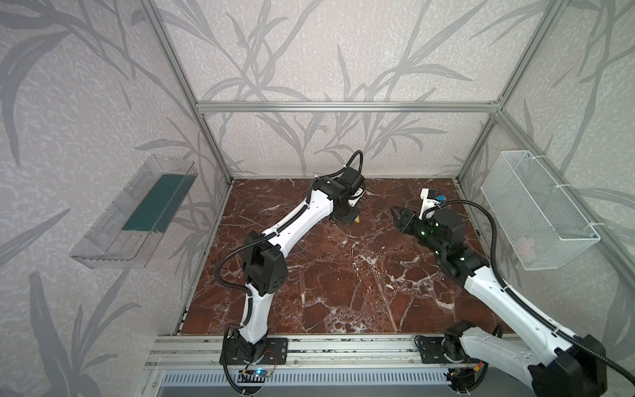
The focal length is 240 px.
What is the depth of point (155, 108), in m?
0.778
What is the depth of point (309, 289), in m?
0.883
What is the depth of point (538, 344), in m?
0.424
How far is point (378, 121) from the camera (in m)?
1.053
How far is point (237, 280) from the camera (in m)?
0.907
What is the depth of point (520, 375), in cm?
49.1
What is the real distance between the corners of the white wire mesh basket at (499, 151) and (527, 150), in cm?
9.6
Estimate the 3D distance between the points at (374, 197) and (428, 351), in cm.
63.9
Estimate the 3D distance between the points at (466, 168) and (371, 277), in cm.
74.1
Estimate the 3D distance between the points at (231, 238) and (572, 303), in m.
1.172
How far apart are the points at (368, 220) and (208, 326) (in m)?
0.708
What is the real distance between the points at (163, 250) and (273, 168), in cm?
59.4
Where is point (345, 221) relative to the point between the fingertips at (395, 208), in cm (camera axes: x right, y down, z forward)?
-15.9, 4.1, 0.2
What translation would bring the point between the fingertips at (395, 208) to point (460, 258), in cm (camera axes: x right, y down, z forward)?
9.9, 10.9, -20.3
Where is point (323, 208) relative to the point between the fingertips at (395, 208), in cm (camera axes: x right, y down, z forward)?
-22.0, -0.7, -18.3
